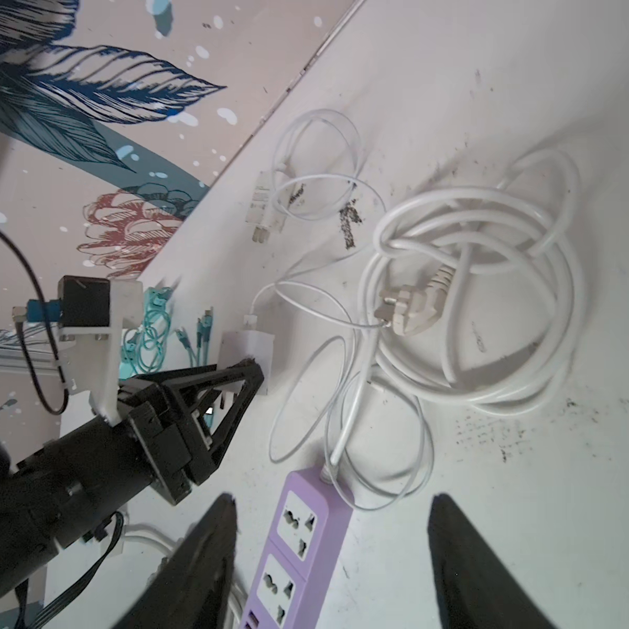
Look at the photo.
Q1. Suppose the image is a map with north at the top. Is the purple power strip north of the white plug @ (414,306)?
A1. no

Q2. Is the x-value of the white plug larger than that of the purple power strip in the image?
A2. yes

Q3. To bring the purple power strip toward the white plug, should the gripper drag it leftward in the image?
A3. no

